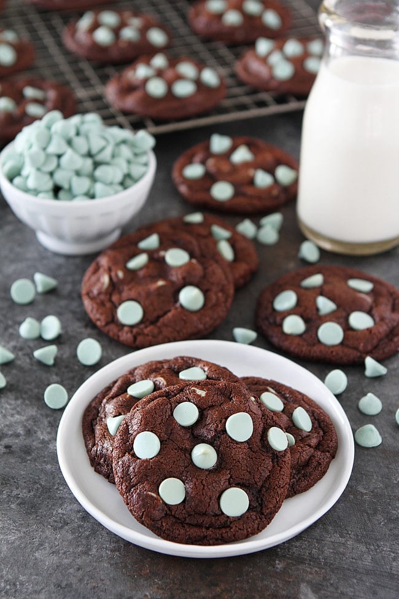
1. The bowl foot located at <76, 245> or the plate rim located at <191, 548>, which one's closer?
the plate rim
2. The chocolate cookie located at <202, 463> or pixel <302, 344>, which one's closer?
the chocolate cookie located at <202, 463>
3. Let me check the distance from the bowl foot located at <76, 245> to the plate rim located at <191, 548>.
0.236 m
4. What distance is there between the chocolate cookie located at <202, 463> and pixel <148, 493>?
0.025 m
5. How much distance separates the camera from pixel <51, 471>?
0.480 m
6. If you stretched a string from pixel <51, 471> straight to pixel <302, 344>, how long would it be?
0.142 m
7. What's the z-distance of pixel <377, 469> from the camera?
0.480 m
